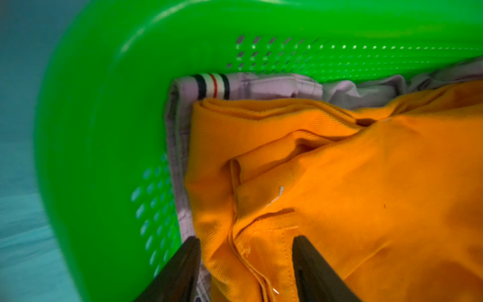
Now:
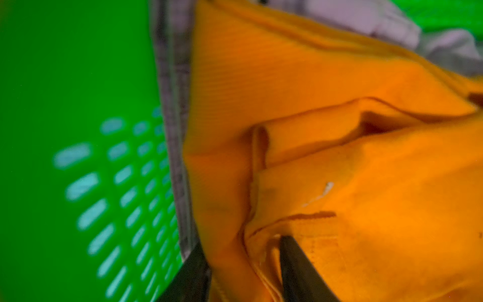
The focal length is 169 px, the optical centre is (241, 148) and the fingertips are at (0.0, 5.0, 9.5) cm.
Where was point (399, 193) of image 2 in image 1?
[329, 187]
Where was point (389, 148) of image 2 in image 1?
[314, 160]
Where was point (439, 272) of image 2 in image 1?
[370, 238]
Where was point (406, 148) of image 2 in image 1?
[324, 158]
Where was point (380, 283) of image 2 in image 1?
[331, 254]
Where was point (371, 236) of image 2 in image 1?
[321, 221]
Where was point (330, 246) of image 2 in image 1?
[295, 234]
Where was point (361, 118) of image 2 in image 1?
[297, 143]
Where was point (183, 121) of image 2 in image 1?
[183, 162]
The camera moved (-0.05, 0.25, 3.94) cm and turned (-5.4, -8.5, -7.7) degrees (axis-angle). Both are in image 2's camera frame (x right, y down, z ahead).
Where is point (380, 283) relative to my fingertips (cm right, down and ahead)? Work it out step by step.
Same point in image 1: (331, 254)
Lens distortion: small
With the camera's turn undone = (331, 254) rotated by (5.4, 8.5, 7.7) degrees = (344, 254)
Disparity in x = 344 − 380 = -36 px
Pixels from centre = 344 − 241 = 103 px
Depth = (focal length × move right − pixels from centre × move ahead) / disparity = (169 × (-0.05) − 103 × 3.94) / (-36) = (-8.45 − 405.82) / (-36) = -414.27 / (-36) = 11.5 cm
Right of the camera ≈ 9.5 cm
Down from the camera ≈ 8.6 cm
Offset = (right, down, depth) − fingertips = (9.5, 8.6, 11.5) − (0.0, 5.0, 9.5) = (9.5, 3.6, 2.0) cm
Between the fingers? no
